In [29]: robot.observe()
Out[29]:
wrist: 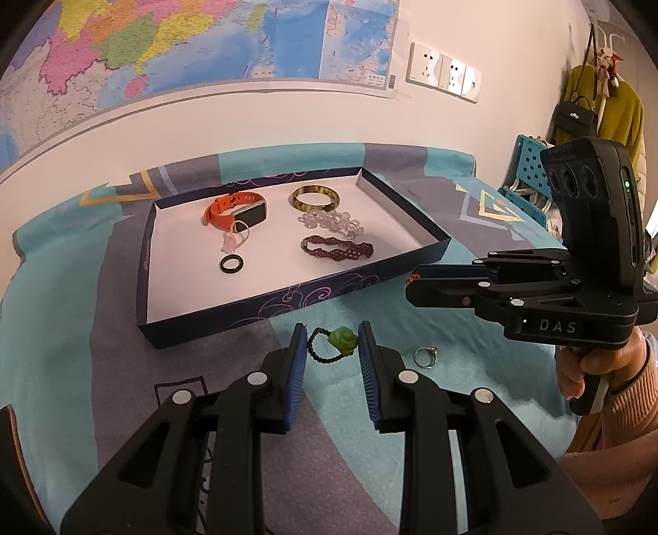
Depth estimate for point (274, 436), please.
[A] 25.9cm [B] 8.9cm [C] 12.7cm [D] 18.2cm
C
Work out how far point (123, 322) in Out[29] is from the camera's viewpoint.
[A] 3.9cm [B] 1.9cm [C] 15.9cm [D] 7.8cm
C
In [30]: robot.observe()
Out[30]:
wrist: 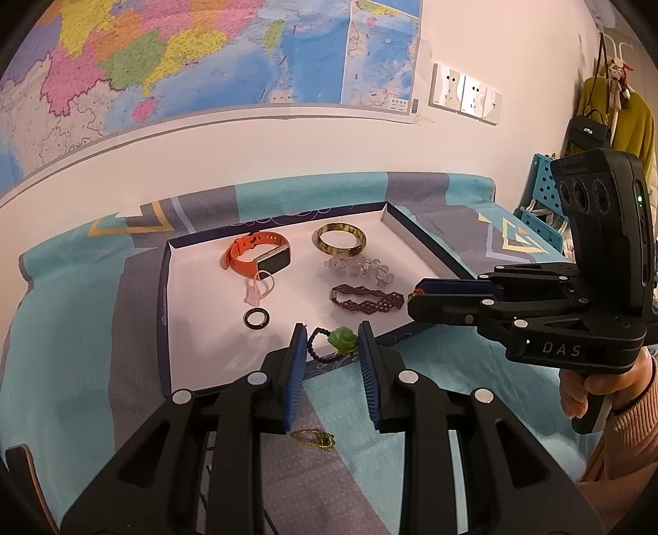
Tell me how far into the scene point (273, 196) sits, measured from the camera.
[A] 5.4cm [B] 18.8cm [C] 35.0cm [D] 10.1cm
C
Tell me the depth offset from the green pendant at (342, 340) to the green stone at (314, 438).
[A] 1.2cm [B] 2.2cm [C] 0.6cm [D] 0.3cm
B
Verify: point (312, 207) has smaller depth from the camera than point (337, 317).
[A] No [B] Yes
A
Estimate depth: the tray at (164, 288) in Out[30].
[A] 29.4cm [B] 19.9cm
B
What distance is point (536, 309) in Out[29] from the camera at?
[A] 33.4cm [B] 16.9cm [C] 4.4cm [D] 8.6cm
D
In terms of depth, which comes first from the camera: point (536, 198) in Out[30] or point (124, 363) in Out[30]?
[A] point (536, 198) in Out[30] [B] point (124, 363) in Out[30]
B
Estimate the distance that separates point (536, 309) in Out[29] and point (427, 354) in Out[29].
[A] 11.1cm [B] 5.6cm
A
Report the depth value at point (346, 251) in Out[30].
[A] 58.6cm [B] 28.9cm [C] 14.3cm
B
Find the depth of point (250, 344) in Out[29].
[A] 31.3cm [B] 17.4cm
B
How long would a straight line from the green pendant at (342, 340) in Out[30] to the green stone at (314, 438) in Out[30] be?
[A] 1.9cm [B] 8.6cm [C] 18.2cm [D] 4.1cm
B
